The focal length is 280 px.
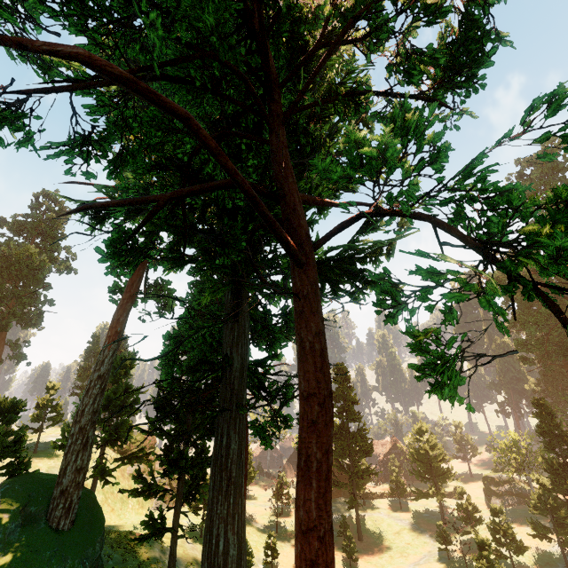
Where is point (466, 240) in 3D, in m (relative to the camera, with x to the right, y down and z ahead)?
(2.25, -0.54, 3.50)

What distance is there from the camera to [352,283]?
60.1 ft

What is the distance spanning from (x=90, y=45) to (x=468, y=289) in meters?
6.08

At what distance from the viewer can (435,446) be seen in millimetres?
46188

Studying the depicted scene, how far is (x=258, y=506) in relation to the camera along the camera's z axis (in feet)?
171

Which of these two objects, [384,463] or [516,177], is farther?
[384,463]

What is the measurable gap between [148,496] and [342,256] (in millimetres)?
22981

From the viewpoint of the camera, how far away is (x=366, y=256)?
60.9ft

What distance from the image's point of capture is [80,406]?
20.4 metres

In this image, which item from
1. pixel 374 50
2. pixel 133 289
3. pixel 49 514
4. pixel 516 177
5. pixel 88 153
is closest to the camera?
pixel 88 153

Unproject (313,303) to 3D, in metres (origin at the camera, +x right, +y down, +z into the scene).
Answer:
(0.43, 0.27, 4.08)

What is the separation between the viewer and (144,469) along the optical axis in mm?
42688

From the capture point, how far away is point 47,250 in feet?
172

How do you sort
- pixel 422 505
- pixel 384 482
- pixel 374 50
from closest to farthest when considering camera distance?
pixel 374 50, pixel 422 505, pixel 384 482

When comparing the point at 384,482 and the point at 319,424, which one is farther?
the point at 384,482

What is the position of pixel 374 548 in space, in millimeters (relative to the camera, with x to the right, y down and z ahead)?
(12291, 36146, 38750)

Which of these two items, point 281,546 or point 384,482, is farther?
point 384,482

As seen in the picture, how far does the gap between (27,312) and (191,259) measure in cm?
5382

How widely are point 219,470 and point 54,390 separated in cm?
4055

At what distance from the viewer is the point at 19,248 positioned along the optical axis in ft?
153

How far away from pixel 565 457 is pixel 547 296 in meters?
43.6

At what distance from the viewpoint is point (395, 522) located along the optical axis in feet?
146

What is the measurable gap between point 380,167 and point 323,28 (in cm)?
421
